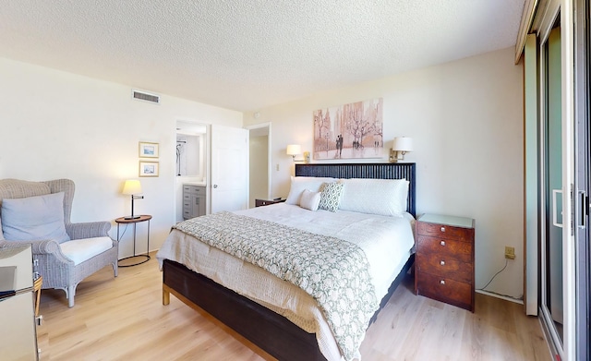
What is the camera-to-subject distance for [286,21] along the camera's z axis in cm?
184

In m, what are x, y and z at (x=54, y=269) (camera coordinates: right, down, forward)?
(-2.10, 0.78, 2.03)

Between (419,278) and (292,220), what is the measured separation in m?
1.38

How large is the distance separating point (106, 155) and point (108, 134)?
29cm

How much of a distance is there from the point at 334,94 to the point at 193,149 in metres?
4.13

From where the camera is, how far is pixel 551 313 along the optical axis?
66.3 inches

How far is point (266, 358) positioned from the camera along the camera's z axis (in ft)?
4.38

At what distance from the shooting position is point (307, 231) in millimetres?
1810

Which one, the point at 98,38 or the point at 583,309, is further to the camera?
the point at 98,38

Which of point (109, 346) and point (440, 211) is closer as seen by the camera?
point (109, 346)

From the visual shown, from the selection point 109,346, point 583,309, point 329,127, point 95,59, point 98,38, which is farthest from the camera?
point 329,127

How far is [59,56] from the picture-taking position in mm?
2410

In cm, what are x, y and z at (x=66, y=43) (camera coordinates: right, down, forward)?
(-212, -127, 215)

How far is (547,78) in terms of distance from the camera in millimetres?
1780

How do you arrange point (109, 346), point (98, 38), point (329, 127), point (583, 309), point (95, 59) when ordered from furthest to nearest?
point (329, 127), point (95, 59), point (98, 38), point (109, 346), point (583, 309)

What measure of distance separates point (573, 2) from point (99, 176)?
4.47 metres

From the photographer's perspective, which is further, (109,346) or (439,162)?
(439,162)

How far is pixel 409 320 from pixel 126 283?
286 centimetres

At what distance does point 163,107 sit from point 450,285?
4342 mm

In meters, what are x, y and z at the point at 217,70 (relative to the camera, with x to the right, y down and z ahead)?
(-0.92, -1.30, 2.74)

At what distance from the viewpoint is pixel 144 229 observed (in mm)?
3514

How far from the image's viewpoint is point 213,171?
4031 mm

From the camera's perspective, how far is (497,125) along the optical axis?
2.27 metres
